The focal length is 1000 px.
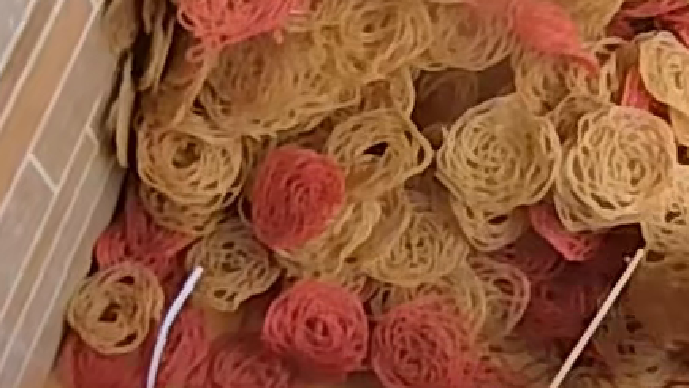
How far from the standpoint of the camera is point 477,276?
1.950 feet

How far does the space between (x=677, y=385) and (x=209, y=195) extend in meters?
0.296

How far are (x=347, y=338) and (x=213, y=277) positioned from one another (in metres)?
0.089

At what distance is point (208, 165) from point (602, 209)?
0.227m

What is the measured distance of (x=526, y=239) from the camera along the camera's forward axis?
0.613 m

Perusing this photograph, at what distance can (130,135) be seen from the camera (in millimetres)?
585

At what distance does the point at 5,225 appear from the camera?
49.5cm

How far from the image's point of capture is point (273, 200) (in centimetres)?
57.6

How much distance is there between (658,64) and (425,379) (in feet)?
0.754

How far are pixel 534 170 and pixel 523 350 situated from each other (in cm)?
11.5

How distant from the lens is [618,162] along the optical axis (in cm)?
55.5

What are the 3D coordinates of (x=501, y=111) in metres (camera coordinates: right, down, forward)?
(0.089, -0.047, 0.565)

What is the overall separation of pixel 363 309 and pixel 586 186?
147 mm

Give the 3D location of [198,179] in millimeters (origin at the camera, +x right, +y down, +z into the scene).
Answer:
(-84, -8, 580)

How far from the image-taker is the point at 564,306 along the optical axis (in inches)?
23.37

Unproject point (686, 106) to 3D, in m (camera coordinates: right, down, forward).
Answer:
(0.202, -0.051, 0.582)

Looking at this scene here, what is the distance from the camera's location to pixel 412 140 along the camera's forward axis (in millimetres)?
563

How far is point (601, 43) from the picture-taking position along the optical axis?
1.953ft
